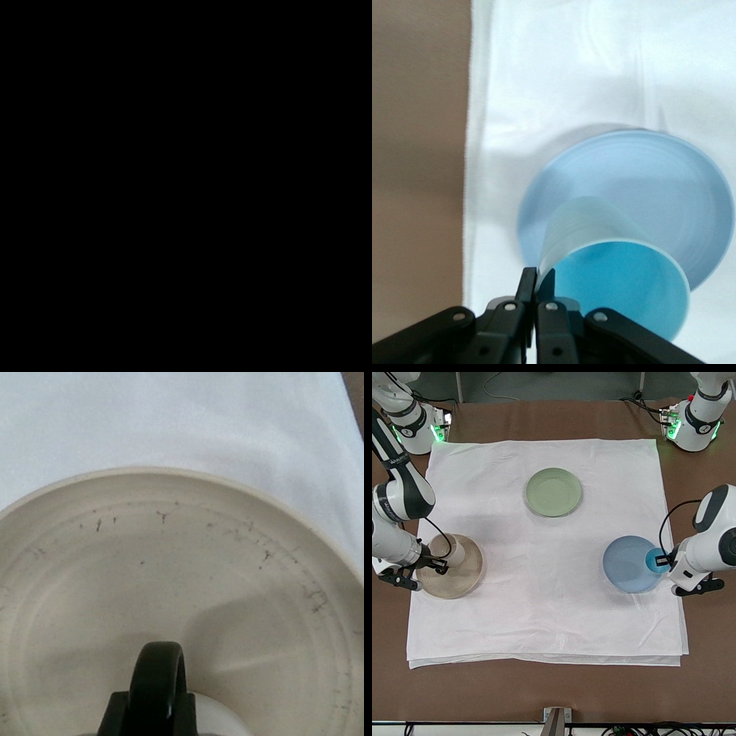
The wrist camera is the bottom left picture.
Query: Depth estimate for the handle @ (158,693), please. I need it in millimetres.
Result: 138
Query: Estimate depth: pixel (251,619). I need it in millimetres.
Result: 203
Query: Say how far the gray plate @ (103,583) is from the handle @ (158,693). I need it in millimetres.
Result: 83
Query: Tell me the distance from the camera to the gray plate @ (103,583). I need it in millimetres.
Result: 208
